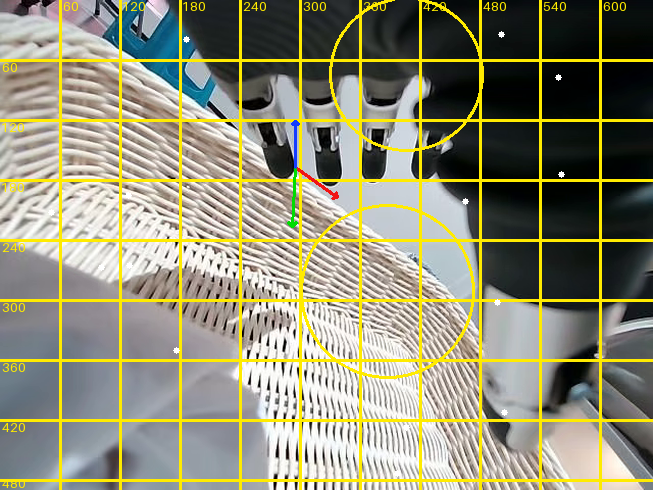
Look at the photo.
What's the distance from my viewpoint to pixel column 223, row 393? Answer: about 105 mm
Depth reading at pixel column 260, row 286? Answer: about 239 mm
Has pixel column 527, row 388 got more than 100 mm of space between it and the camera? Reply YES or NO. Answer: NO
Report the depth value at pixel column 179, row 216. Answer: about 216 mm
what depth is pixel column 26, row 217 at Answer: about 152 mm
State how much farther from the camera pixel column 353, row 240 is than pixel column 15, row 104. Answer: about 114 mm
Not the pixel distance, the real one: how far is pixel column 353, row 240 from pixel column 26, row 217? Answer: about 193 mm
